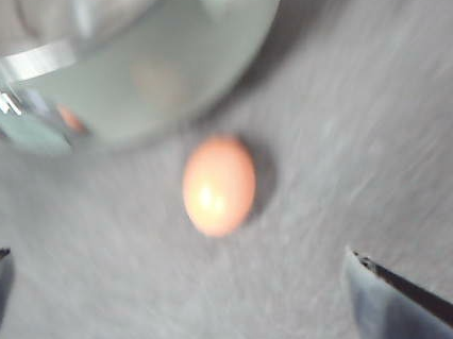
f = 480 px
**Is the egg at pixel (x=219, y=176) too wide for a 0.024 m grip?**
Yes

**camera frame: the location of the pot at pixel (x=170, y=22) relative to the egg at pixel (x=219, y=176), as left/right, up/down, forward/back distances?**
Left by 0.026 m / up by 0.071 m / back by 0.055 m

